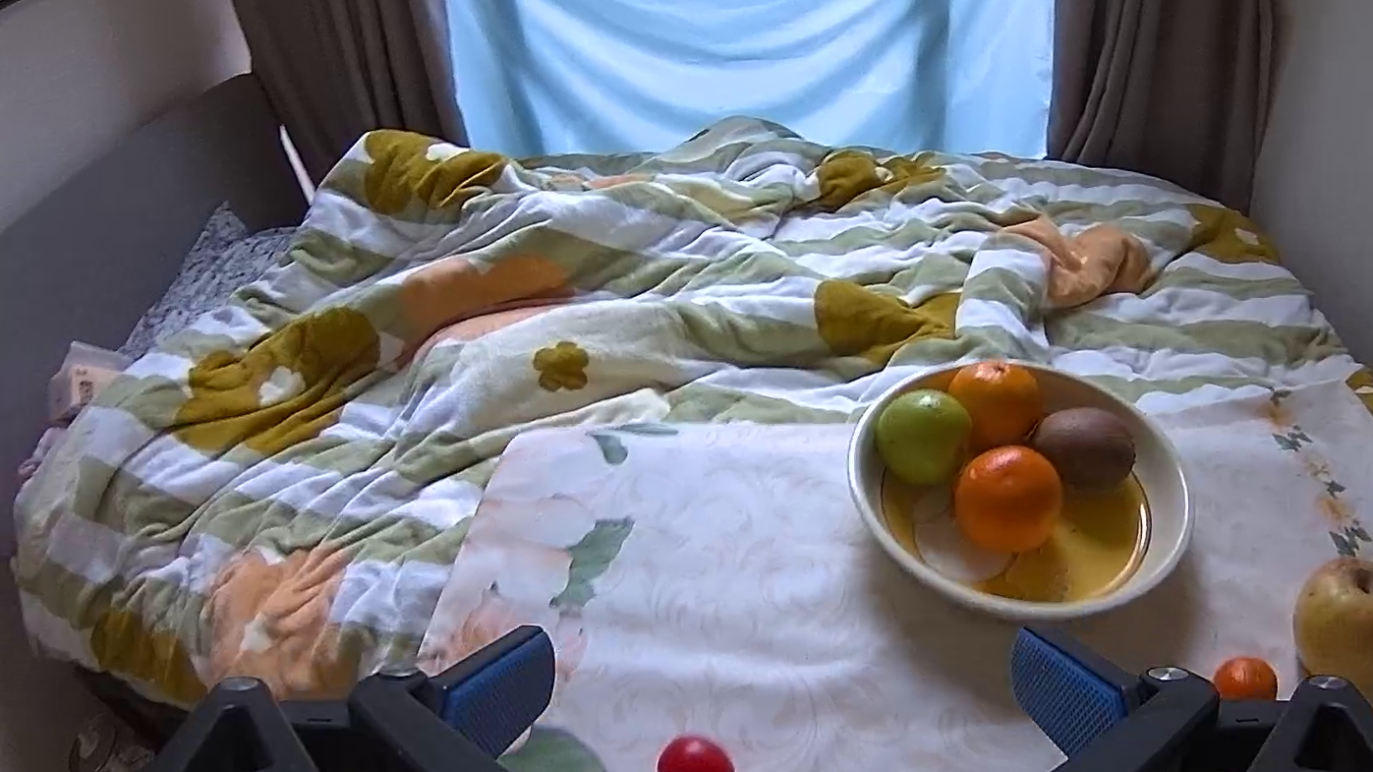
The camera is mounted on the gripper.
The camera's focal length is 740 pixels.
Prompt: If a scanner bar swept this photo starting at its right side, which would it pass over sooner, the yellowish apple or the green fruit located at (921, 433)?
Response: the yellowish apple

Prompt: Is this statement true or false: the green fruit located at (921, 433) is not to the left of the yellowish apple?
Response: false

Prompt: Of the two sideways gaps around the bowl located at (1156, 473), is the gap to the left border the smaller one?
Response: no

